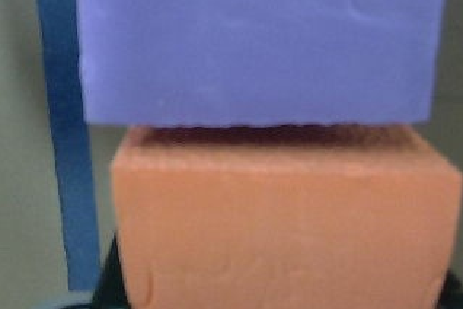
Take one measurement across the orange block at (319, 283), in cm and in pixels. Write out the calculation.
Physical span ~ 5.2 cm
Edge pixels: (125, 283), (441, 283)
Span in pixels = 441 - 125 = 316 px
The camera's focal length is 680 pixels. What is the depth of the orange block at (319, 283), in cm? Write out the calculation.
Depth = focal length * physical span / span in pixels = 680 * 5.2 / 316 = 11.2 cm
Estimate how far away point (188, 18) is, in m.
0.10
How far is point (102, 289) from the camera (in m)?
0.12
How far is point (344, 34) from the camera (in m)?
0.11
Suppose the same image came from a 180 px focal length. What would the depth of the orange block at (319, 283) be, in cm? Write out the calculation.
Depth = focal length * physical span / span in pixels = 180 * 5.2 / 316 = 3.0 cm
